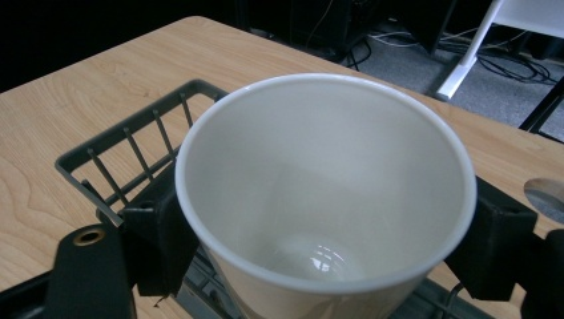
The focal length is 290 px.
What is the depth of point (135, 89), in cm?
35.4
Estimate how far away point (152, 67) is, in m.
0.39
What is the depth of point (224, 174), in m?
0.09
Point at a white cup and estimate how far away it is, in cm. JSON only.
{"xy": [326, 193], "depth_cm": 11.5}
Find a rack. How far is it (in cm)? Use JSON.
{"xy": [137, 152], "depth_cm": 16.7}
